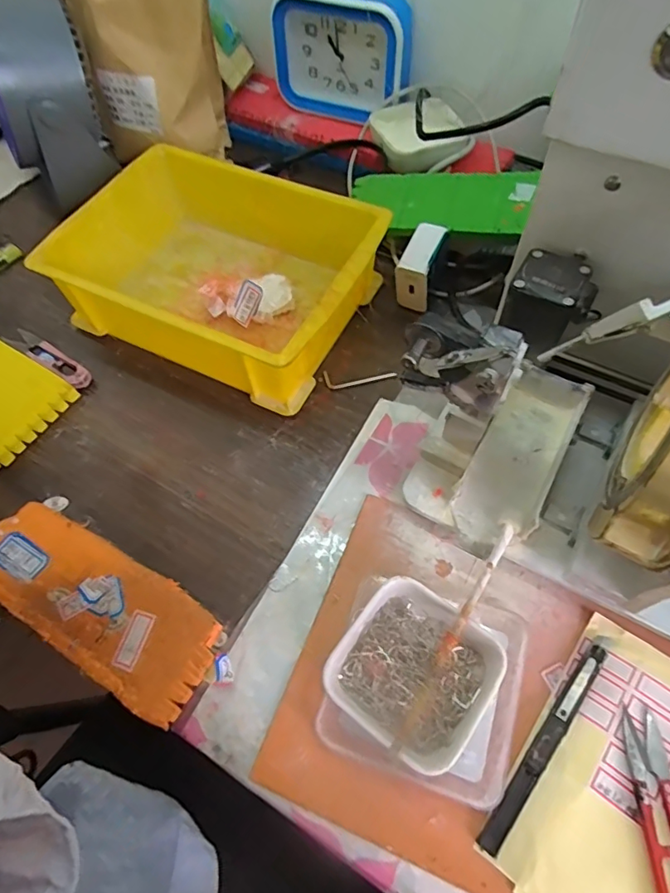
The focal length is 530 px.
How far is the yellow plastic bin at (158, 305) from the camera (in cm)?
45.5
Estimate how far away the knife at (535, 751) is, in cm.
29.4
